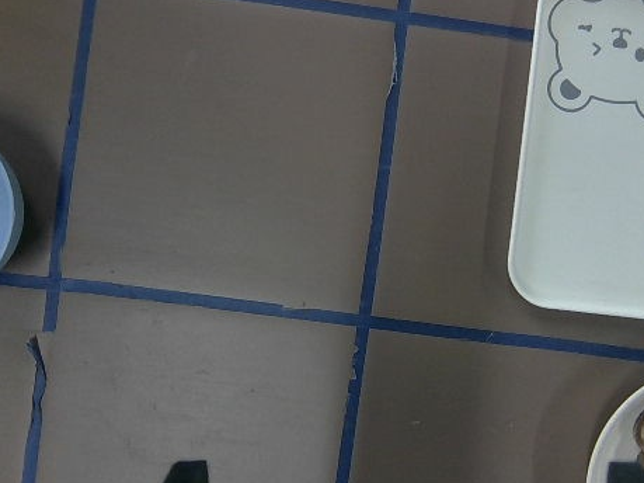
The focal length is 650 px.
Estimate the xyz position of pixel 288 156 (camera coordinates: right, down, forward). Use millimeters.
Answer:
(-26, -66, 506)

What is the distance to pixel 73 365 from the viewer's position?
0.510 metres

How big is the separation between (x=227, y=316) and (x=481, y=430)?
218 mm

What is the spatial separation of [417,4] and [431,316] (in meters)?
0.243

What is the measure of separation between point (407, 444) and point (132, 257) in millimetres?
258

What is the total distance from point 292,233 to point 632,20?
1.032ft

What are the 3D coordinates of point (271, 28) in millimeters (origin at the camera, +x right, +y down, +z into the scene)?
(-39, -165, 505)

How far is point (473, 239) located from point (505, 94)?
0.381 feet

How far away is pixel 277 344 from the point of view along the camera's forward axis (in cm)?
50.7

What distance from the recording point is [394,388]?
1.658ft

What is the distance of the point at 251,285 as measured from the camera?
19.96 inches

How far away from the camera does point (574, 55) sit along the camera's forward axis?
0.499m

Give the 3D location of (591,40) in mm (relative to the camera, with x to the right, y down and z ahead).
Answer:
(211, -158, 498)

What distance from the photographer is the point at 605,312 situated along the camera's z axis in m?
0.489

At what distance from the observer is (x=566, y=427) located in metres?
0.503

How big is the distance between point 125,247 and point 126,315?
52 millimetres

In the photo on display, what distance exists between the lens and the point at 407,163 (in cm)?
50.4

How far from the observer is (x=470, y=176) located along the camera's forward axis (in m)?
0.503
